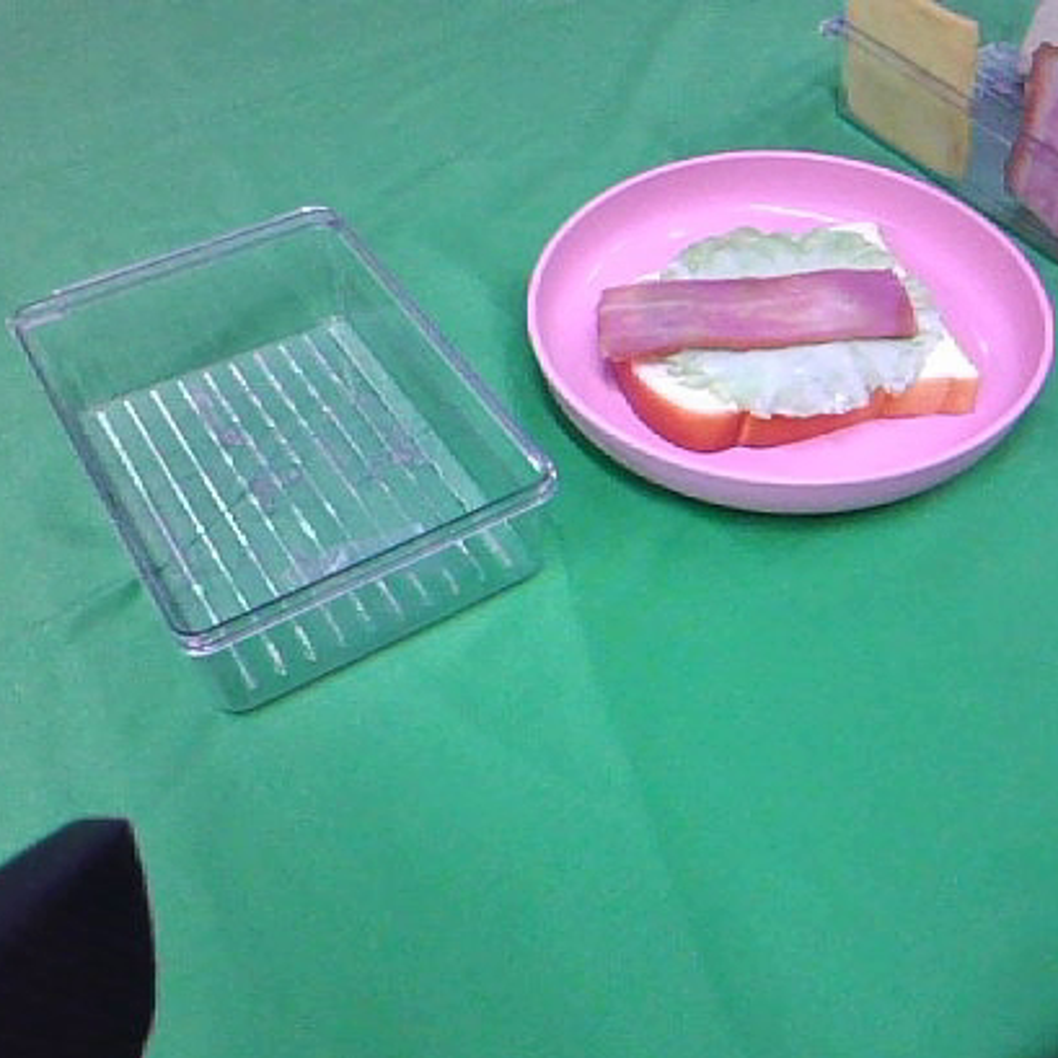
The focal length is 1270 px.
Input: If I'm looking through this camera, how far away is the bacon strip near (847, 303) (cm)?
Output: About 51.1 cm
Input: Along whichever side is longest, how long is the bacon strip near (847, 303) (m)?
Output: About 0.125 m
